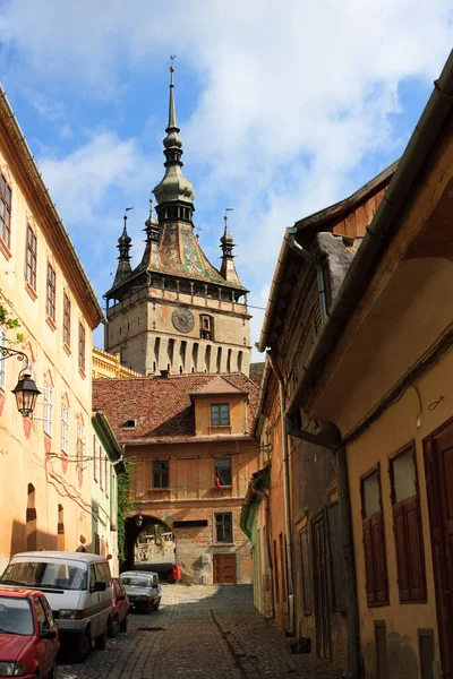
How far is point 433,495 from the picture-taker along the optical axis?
775 cm

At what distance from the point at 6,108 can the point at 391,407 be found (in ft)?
36.4

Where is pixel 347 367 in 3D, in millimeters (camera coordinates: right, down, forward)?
(1250, 288, 9531)

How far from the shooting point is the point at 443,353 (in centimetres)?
735

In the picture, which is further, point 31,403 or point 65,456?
point 65,456

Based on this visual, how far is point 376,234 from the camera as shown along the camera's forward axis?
21.9 ft

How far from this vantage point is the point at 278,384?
69.9ft

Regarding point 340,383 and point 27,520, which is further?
point 27,520

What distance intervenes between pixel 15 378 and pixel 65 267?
24.1 ft

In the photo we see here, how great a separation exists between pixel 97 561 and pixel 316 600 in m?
4.20

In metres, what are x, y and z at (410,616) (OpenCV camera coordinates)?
(1.75, 2.64, 8.76)

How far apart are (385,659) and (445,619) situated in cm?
291

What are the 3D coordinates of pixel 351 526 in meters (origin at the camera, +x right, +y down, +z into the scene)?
(1.59, 2.39, 11.72)

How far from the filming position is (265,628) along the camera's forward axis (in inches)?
914

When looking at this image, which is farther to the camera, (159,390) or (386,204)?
(159,390)

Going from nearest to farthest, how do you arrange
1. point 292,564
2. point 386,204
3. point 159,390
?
point 386,204 < point 292,564 < point 159,390

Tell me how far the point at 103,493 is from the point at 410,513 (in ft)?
90.4

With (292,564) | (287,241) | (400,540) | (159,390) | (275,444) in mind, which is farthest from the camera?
(159,390)

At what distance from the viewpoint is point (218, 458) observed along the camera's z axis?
47.7m

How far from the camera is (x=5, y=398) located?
1800cm

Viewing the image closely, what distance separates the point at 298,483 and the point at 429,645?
10.2 metres

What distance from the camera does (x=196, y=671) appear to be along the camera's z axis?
551 inches

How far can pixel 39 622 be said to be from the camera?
1050 centimetres
